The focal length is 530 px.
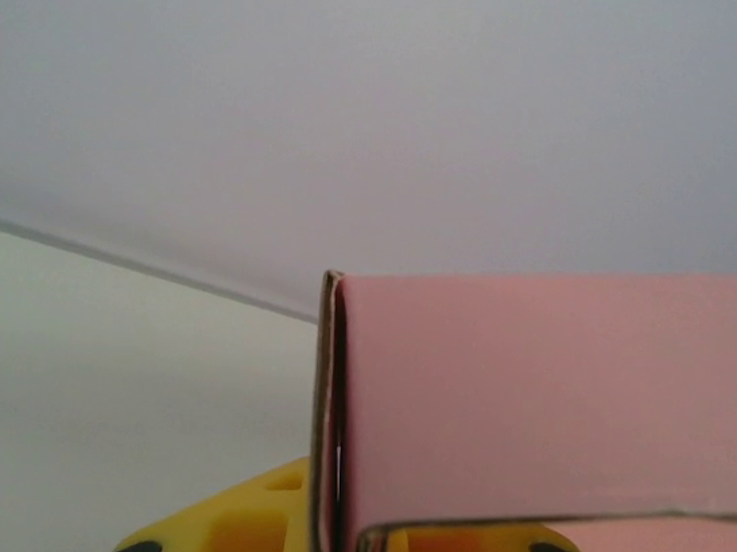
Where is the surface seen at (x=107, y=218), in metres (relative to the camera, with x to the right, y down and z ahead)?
(-0.259, -0.057, 0.512)

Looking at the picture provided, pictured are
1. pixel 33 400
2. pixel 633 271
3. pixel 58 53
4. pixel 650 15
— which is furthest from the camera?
pixel 633 271

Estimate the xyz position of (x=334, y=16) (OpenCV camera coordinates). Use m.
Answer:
(-0.029, -0.219, 0.449)

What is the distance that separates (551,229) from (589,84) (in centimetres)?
16.2

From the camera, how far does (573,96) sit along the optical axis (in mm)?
529

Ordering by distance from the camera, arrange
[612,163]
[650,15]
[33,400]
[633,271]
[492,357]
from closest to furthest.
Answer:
[492,357] < [33,400] < [650,15] < [612,163] < [633,271]

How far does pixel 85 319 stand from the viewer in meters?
0.418

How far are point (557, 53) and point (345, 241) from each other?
0.273 m

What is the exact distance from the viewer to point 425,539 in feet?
0.215

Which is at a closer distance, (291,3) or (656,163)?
(291,3)

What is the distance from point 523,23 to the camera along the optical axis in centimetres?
48.0

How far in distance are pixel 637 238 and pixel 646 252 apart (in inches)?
1.10

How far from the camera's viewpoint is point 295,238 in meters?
0.566

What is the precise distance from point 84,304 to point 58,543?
8.26 inches

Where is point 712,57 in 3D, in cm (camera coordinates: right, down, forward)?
(33.4, -21.3, 53.0)

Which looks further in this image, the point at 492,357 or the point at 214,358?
the point at 214,358

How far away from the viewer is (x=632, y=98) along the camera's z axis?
0.541 m

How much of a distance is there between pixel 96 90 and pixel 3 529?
348 mm

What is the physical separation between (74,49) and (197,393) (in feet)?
0.985

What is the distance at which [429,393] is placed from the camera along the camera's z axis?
0.061 metres

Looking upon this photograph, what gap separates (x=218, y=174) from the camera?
0.509m

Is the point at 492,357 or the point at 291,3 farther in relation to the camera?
the point at 291,3

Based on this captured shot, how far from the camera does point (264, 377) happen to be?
1.531ft
